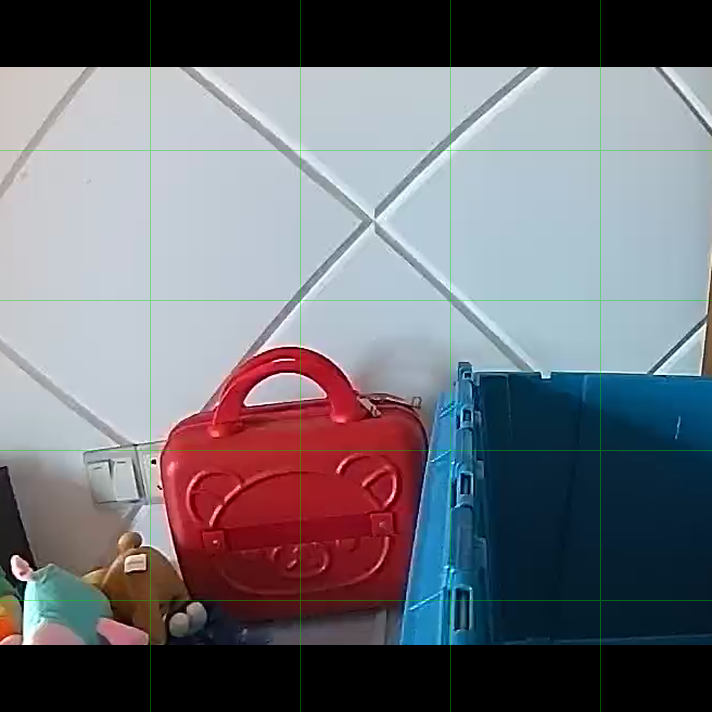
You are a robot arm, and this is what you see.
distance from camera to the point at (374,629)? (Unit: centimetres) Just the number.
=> 69.5
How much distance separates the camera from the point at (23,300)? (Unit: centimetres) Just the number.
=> 82.0
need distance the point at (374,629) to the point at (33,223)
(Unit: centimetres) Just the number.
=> 67.3
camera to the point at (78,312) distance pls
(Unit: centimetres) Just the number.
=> 82.8
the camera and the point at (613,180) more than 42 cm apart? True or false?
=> true
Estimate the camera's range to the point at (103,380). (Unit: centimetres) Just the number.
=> 84.9
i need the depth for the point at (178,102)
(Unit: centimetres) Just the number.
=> 77.7
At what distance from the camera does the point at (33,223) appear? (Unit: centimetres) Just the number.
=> 80.0
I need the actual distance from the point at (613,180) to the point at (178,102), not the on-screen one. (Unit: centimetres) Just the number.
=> 55.4
